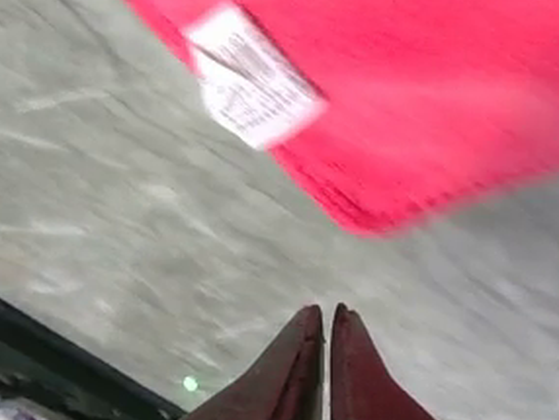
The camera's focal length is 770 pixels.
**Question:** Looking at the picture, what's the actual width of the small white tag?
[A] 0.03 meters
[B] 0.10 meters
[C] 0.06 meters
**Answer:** A

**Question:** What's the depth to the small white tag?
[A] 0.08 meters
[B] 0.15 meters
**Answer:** B

